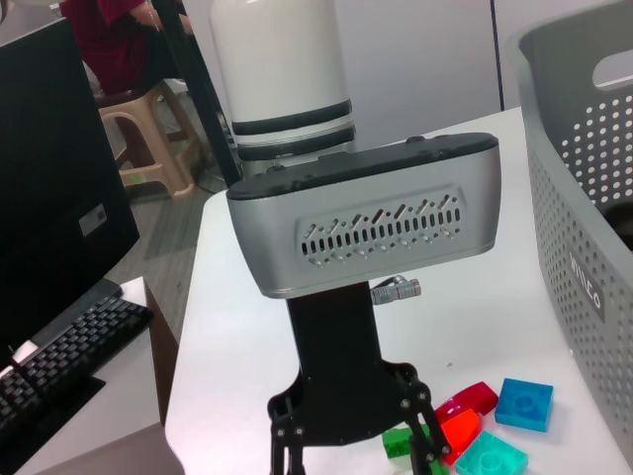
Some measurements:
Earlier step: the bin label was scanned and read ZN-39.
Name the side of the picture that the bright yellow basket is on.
The basket is grey, on the right.
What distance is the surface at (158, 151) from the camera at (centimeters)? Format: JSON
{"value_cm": 246.0}
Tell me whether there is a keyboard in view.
Yes, a black keyboard is visible on the left.
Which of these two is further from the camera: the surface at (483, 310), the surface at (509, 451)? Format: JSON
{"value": "surface at (483, 310)"}
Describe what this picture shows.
A robot gripper is held over a white table with colourful toy blocks, next to a grey plastic basket and a desk with a black keyboard.
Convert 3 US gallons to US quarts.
3 US gallons equals 12 US quarts.
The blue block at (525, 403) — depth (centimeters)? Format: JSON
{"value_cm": 38.9}
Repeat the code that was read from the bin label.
ZN-39
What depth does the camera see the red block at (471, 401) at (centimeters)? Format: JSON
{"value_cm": 39.9}
